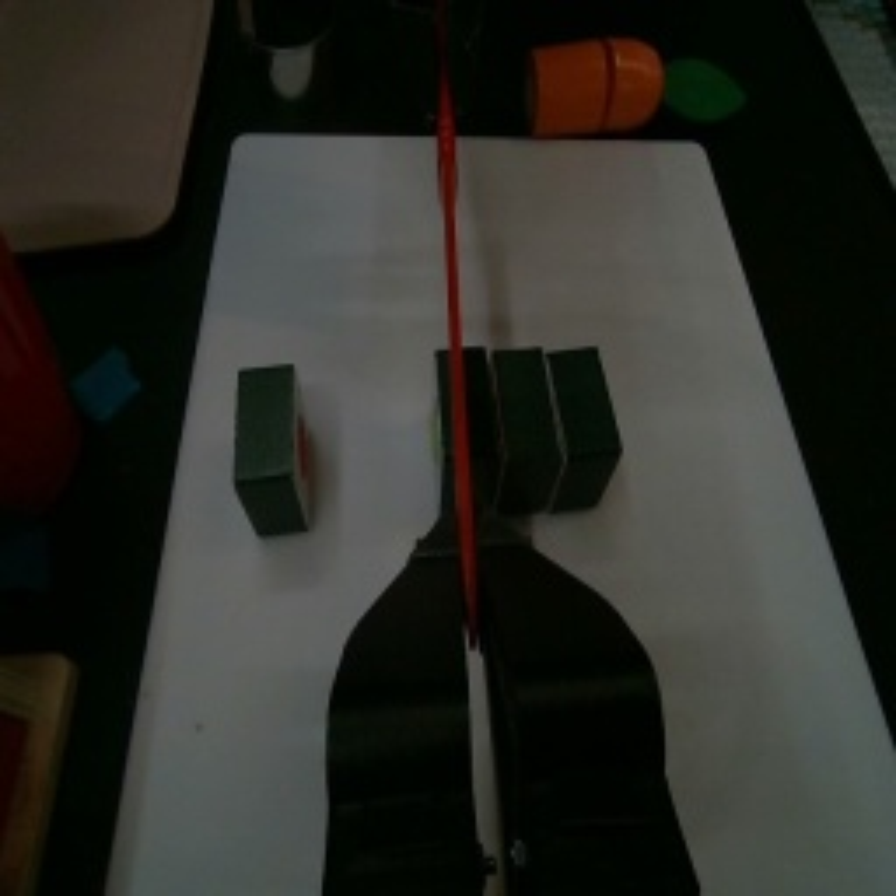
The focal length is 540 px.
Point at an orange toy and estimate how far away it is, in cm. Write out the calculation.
Pixel: (593, 78)
Endpoints: (530, 89), (663, 89)
Span in the image = 663 − 530 = 133 px
Real span ≈ 7.8 cm
Depth = focal length × real span ÷ span in the image = 540 × 7.8 ÷ 133 = 31.7 cm
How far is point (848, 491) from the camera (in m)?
0.237
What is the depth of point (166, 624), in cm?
20.0
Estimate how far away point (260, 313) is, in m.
0.257
